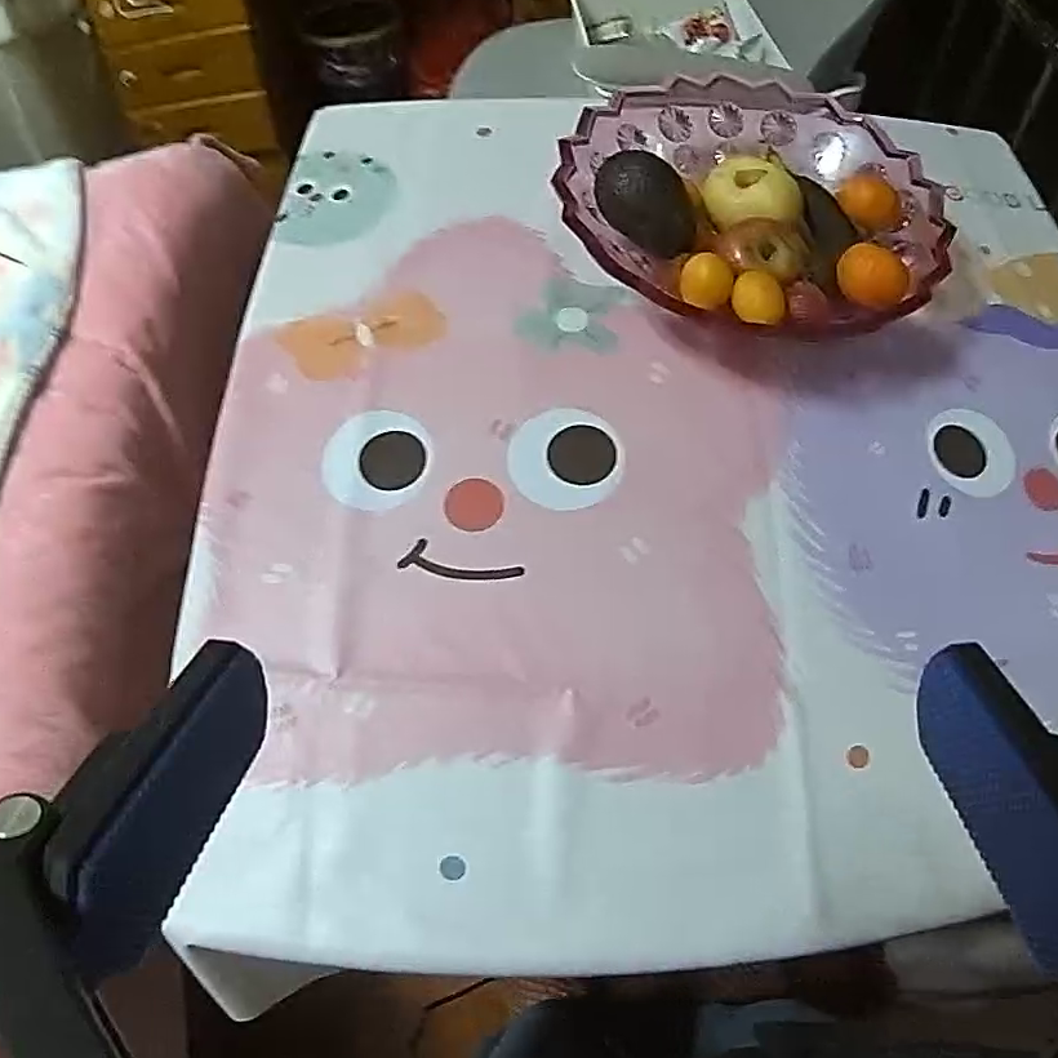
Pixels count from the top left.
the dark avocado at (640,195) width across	7.3 centimetres.
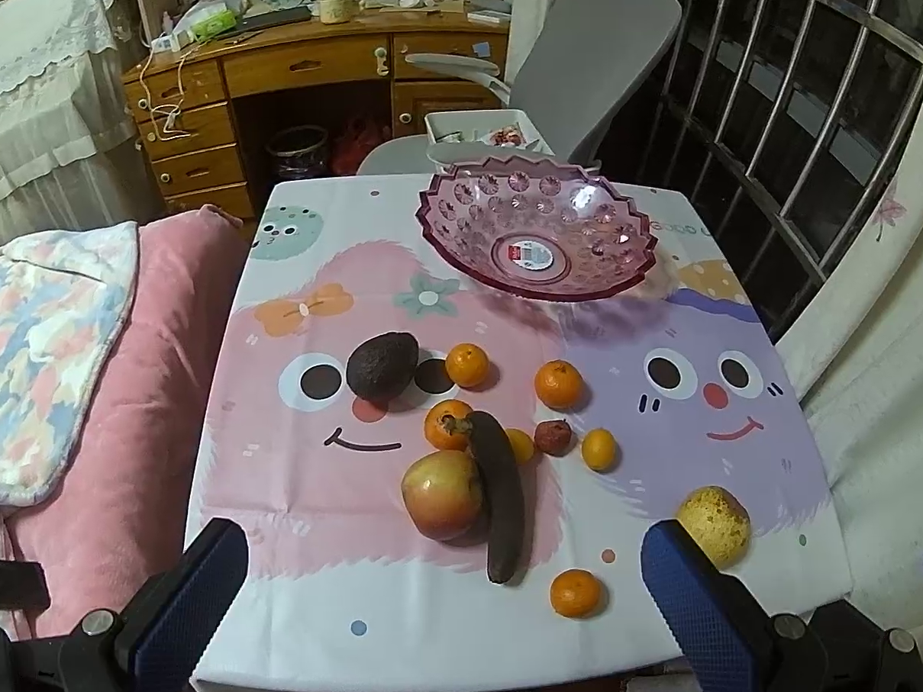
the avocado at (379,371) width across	7.5 centimetres.
